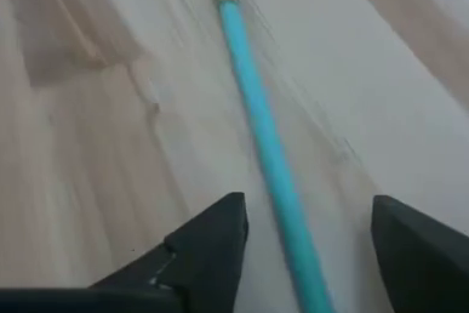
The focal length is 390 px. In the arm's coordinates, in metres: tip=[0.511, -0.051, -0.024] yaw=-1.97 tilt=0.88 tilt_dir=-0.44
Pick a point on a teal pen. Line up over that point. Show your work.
Teal pen: at (269, 152)
Where the gripper would land: (309, 208)
Gap right in the image: about -0.012 m
Gap up in the image: about 0.015 m
Image right, in the arm's axes = (cos(yaw), sin(yaw)) = (cos(-1.97), sin(-1.97)) = (-0.389, -0.921)
Image up, in the arm's axes = (-sin(yaw), cos(yaw)) = (0.921, -0.389)
Move = gap right * image right + gap up * image up = -0.012 * (-0.389, -0.921) + 0.015 * (0.921, -0.389) = (0.018, 0.005) m
New position = tip + move = (0.511, -0.051) + (0.018, 0.005) = (0.529, -0.046) m
Length of the move = sqrt(0.018^2 + 0.005^2) = 0.019 m
Lined up before the move (within 0.02 m)? 0.019 < 0.02, so yes
